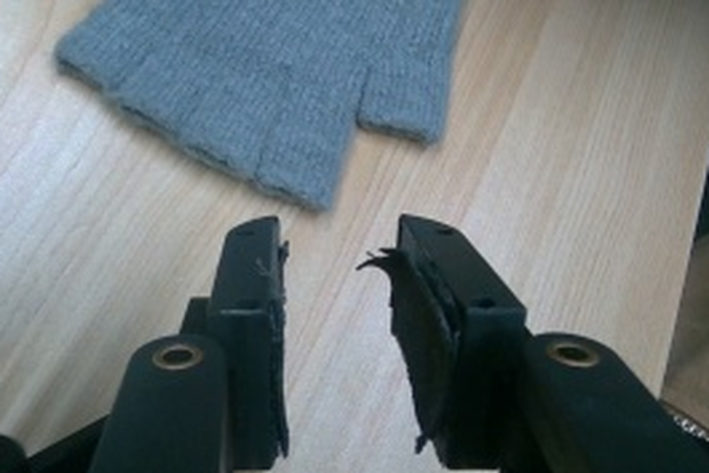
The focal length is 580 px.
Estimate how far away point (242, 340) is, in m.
0.081
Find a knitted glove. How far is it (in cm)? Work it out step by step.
Pixel: (250, 52)
Edges: (89, 82), (448, 82)
Size in the image = 448 − 89 = 359 px
Real size ≈ 11.9 cm
Depth = focal length × real size ÷ size in the image = 580 × 11.9 ÷ 359 = 19.2 cm
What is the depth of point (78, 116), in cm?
16.9
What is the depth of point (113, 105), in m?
0.173
